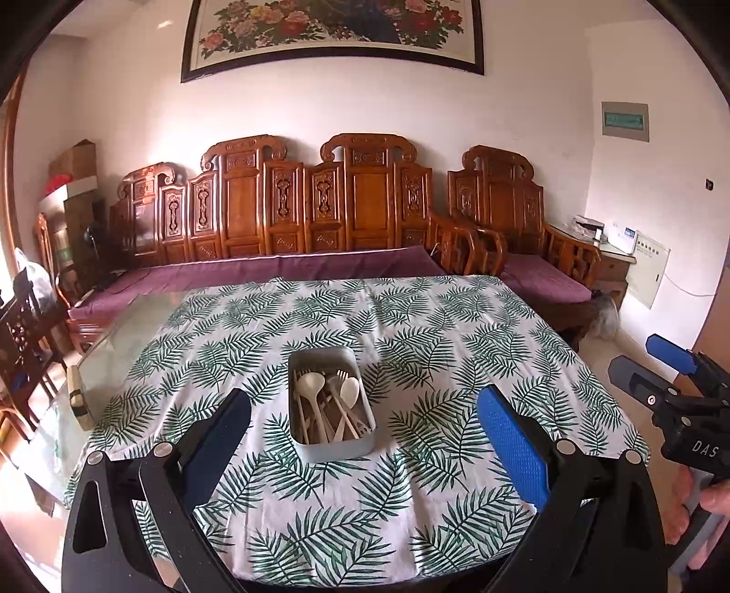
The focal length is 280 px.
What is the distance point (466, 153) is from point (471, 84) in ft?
1.645

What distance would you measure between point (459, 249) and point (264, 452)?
41.28 inches

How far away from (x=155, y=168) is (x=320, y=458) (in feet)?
5.990

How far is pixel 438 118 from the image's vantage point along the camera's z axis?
1306 mm

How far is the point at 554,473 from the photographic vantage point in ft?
0.192

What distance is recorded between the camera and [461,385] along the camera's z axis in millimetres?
503

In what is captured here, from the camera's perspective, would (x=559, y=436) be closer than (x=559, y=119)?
Yes

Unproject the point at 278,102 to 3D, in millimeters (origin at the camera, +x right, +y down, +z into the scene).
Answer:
(-476, -1147, 1185)

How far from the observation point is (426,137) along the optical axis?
135.4 centimetres

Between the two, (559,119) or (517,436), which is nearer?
(517,436)

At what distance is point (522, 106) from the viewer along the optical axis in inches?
49.91

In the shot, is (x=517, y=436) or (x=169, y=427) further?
(x=169, y=427)

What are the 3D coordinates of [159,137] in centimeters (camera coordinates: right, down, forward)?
(-126.4, -106.3, 112.9)

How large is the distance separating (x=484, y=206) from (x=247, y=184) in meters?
1.359

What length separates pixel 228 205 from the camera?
1348mm

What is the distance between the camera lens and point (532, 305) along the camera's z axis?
1.073 metres

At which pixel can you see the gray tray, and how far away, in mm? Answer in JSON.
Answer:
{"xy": [331, 449], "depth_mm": 350}

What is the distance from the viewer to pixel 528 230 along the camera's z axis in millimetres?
1521

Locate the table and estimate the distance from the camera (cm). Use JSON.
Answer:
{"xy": [456, 329], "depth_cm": 66.7}
